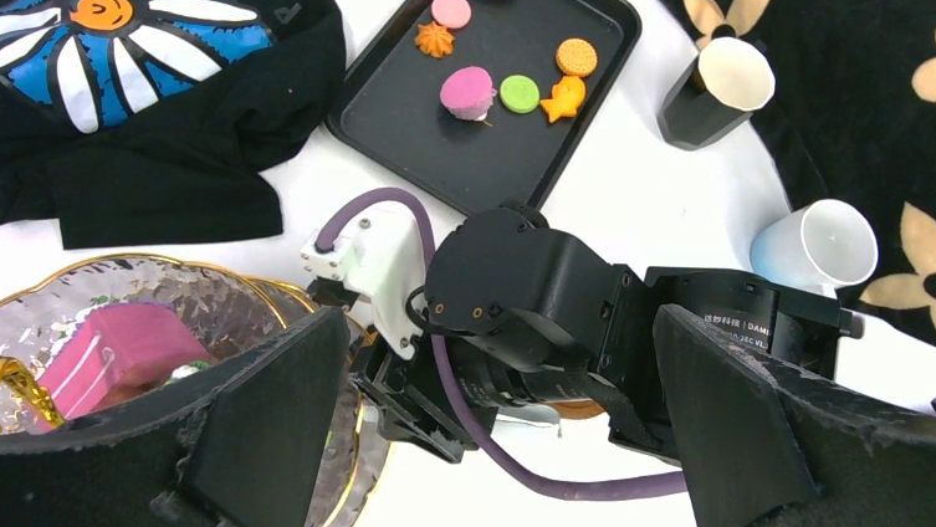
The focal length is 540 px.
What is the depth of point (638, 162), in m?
0.61
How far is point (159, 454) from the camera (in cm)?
6.7
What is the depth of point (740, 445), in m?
0.10
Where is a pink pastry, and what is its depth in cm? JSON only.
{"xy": [466, 91], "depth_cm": 54.9}
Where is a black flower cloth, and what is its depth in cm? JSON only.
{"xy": [888, 27], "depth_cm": 52.2}
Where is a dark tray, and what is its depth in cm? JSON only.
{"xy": [477, 164], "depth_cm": 56.5}
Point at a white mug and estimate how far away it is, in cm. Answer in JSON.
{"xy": [814, 251], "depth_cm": 55.9}
